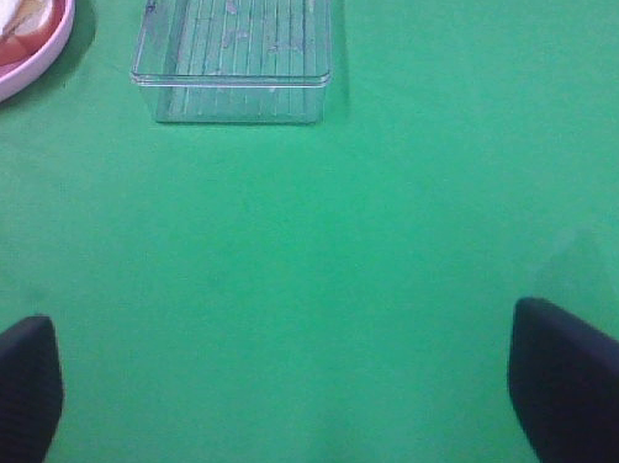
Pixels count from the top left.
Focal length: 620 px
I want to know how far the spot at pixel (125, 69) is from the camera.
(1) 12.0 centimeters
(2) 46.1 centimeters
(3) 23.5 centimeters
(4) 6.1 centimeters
2
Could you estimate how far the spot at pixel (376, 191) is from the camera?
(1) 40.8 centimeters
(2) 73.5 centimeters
1
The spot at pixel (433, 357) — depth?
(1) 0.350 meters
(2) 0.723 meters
1
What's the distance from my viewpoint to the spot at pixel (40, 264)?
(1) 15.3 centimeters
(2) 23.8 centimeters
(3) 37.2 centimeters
3
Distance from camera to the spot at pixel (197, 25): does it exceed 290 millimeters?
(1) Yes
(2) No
1
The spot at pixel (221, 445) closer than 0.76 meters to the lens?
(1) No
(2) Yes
2
